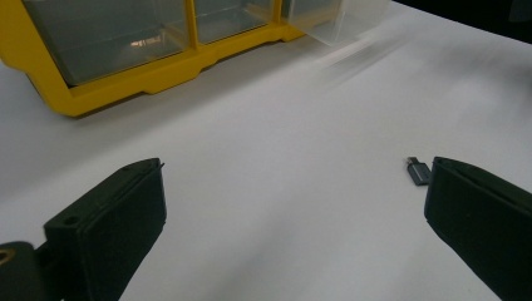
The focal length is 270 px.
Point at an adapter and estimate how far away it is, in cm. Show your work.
Location: (418, 171)
Edge pixels: (409, 175), (427, 166)
Size in the image = sqrt((427 - 409)**2 + (175 - 166)**2) = 20 px
Actual size ~ 1.6 cm
Depth = focal length * actual size / size in the image = 270 * 1.6 / 20 = 21.6 cm
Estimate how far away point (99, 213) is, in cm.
6.0
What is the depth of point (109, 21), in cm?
21.2
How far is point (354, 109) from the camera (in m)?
0.27
